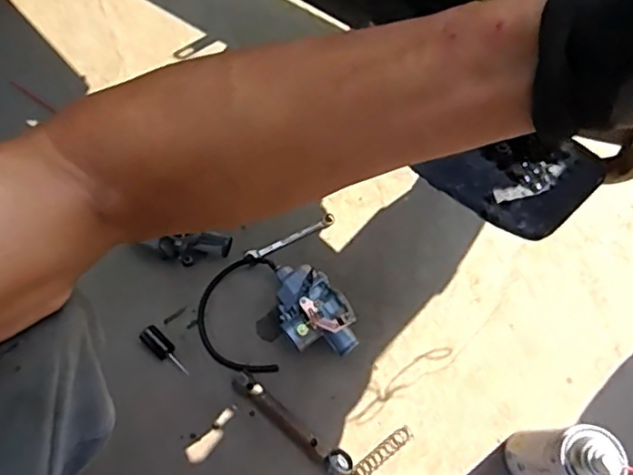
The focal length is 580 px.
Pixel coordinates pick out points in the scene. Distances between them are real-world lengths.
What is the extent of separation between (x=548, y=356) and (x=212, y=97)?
62.8 cm

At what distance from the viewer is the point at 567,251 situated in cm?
79.5

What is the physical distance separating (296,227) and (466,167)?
1.226 ft

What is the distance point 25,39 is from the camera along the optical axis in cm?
92.0

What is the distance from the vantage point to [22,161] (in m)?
0.276

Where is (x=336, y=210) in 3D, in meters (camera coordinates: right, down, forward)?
(0.028, -0.037, 0.800)

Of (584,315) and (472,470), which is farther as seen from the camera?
(584,315)

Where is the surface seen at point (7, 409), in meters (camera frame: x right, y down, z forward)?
(-0.161, 0.089, 0.293)

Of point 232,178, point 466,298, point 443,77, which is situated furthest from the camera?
point 466,298

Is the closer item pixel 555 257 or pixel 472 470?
pixel 472 470

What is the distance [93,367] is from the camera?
35.0cm

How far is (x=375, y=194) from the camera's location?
813 millimetres

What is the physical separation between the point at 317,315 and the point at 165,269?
0.711 ft

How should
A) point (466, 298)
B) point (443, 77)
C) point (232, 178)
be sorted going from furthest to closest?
1. point (466, 298)
2. point (232, 178)
3. point (443, 77)

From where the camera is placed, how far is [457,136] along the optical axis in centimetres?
24.9

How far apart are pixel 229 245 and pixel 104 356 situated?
207 mm

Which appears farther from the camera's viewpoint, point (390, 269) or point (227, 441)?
point (390, 269)

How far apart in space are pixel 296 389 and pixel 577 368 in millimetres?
356

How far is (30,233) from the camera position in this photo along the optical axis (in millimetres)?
261

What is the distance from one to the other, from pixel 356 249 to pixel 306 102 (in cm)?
54.4

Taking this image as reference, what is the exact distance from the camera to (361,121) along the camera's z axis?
24.5 centimetres

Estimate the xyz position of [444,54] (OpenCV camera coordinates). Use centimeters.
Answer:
(4.9, -7.1, 22.7)

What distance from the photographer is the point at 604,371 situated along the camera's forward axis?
74.5cm
